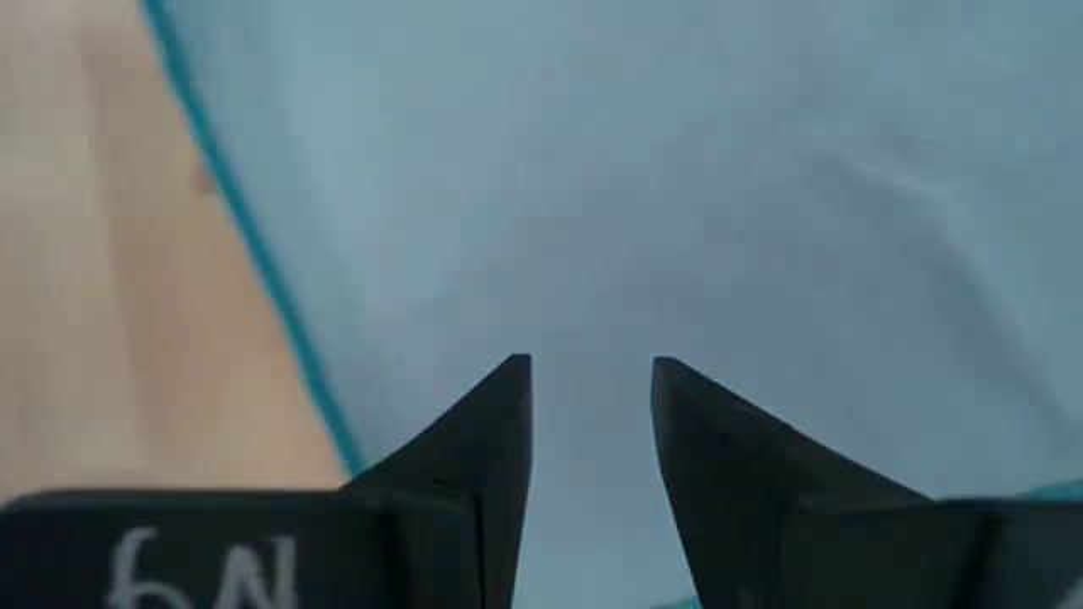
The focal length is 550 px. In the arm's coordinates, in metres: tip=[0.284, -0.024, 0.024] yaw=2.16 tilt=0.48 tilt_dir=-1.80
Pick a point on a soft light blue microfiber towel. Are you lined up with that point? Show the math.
Soft light blue microfiber towel: at (750, 186)
Where the gripper would land: (628, 374)
Offset right in the picture: about 0.030 m
Offset up in the picture: about 0.046 m
Picture right, in the arm's axes = (cos(yaw), sin(yaw)) = (cos(2.16), sin(2.16)) = (-0.556, 0.831)
Picture up, in the arm's axes = (-sin(yaw), cos(yaw)) = (-0.831, -0.556)
Move = offset right * picture right + offset up * picture up = 0.030 * (-0.556, 0.831) + 0.046 * (-0.831, -0.556) = (-0.055, -0.001) m
Target = tip + move = (0.284, -0.024) + (-0.055, -0.001) = (0.229, -0.025) m
Distance to move = sqrt((-0.055)^2 + (-0.001)^2) = 0.055 m
Lined up (within 0.02 m)? 0.055 >= 0.02, so no
